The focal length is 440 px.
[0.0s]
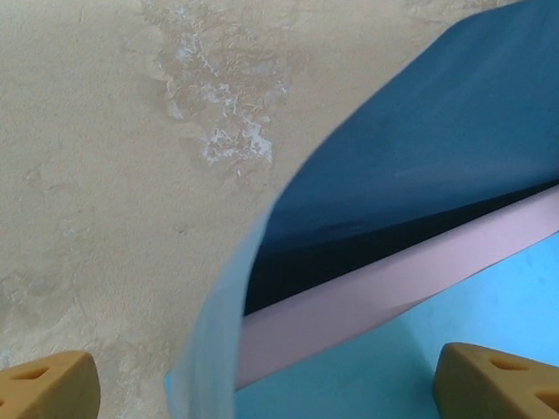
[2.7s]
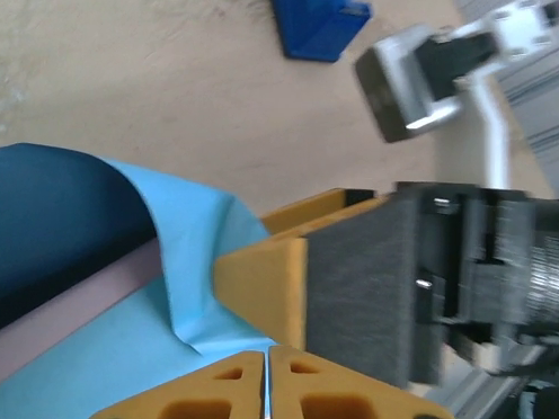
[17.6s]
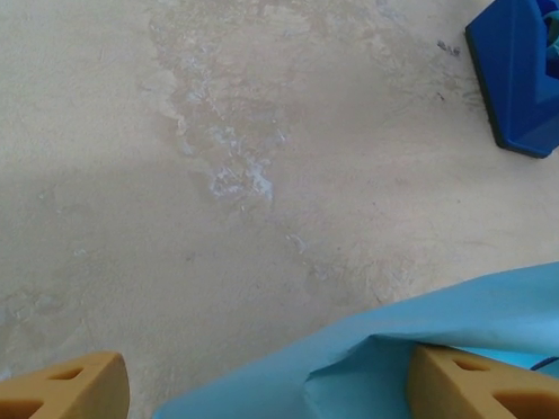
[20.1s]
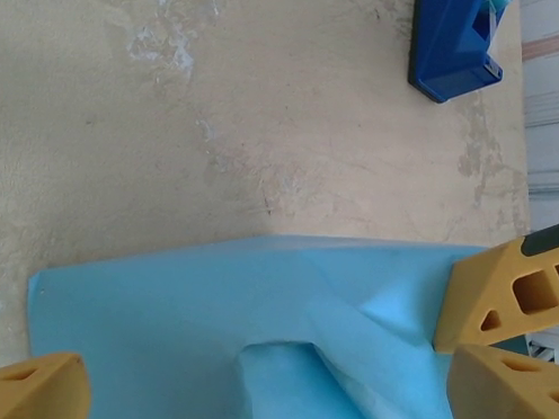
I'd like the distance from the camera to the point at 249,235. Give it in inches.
~11.3 inches
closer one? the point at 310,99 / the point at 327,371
the point at 327,371
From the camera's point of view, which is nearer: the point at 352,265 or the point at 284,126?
the point at 352,265
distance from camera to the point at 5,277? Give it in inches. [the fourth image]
~7.5 inches
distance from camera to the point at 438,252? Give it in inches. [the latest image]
~6.1 inches
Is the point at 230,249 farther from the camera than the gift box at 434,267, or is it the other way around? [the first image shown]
the point at 230,249
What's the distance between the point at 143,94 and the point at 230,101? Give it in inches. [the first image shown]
~2.0 inches
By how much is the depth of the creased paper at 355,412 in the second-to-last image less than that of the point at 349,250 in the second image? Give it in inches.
1.4 inches
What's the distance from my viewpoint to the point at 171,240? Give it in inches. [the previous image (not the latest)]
~9.5 inches
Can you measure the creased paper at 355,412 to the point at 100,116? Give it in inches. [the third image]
~8.7 inches
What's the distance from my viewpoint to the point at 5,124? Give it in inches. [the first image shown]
~8.7 inches
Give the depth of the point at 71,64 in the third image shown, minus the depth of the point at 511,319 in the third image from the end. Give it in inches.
4.6 inches
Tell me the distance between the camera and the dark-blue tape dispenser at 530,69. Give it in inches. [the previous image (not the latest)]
~15.5 inches
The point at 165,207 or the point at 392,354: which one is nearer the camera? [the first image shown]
the point at 392,354
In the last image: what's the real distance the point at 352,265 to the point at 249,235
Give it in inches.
~6.2 inches
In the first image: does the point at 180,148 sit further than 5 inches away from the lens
yes
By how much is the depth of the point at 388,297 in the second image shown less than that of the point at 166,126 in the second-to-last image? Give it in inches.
5.4 inches
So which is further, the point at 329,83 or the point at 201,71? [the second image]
the point at 329,83
